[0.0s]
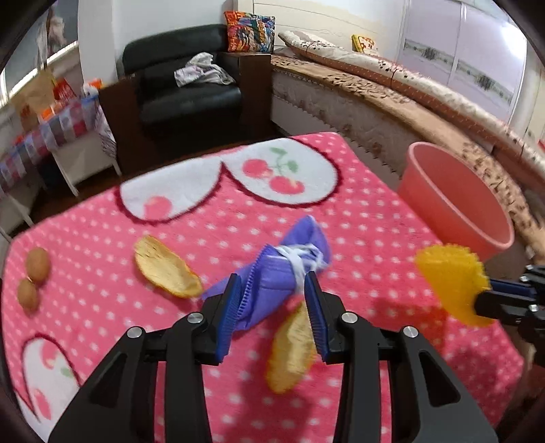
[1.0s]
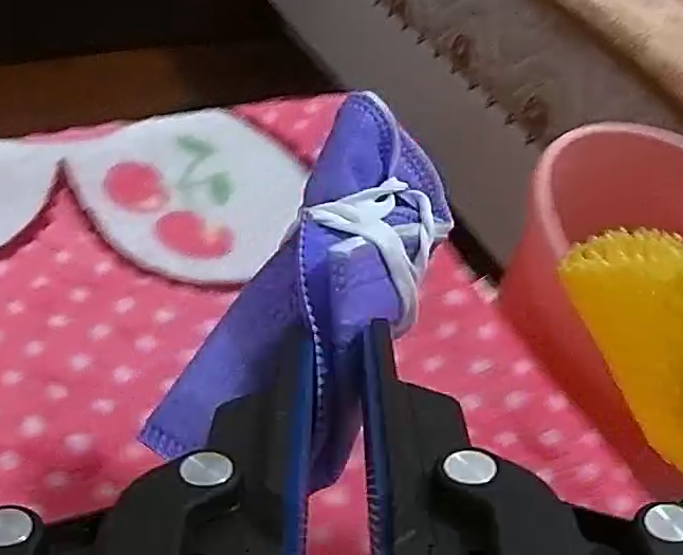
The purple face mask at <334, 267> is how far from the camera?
13.3 cm
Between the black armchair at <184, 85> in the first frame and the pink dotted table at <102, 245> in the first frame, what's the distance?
115.1 cm
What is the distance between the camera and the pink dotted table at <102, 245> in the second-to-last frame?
14.7 cm
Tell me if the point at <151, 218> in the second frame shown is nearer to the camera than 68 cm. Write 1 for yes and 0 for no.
1
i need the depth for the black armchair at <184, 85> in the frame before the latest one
90.6 cm
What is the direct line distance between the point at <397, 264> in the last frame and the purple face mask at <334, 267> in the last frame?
1.7 cm
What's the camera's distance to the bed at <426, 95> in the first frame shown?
52.5 cm
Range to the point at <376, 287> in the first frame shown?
14.7 cm
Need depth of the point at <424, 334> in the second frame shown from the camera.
27.8 cm
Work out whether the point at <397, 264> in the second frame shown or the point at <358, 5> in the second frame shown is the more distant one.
the point at <358, 5> in the second frame shown
